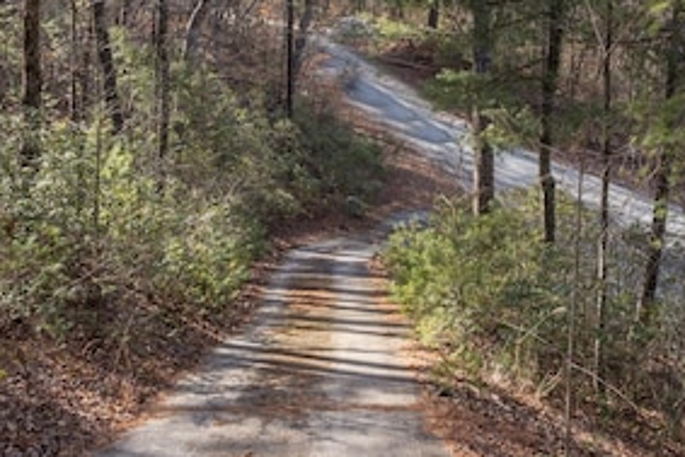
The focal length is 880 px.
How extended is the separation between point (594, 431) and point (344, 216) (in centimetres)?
1843

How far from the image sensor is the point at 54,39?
1656cm

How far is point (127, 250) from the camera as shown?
9966mm

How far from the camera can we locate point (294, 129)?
26959 mm

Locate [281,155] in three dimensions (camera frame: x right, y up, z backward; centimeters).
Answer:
(-174, 213, -2527)

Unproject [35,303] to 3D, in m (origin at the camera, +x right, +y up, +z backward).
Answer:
(-2.99, -0.71, -8.75)

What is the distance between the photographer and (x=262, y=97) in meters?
26.5

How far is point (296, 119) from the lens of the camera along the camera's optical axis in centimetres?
2898

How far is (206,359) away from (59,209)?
2.41m

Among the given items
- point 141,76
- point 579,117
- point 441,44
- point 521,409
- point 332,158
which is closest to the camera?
point 521,409

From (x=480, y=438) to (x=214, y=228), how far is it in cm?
732

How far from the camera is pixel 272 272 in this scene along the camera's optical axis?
714 inches

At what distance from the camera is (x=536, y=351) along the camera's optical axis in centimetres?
968

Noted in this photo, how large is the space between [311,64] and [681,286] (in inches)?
1085

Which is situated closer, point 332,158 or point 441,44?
point 441,44

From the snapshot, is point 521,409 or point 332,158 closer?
point 521,409

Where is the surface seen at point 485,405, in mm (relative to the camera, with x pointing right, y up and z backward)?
(1416, -1723, -8825)

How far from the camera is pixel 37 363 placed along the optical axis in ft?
27.3

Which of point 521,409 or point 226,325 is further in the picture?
point 226,325

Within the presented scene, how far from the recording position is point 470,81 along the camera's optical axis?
12979 millimetres

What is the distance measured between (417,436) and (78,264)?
4.06 metres

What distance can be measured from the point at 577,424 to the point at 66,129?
6.60 m

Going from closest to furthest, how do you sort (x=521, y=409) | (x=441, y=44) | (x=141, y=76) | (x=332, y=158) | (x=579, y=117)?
(x=521, y=409)
(x=579, y=117)
(x=441, y=44)
(x=141, y=76)
(x=332, y=158)
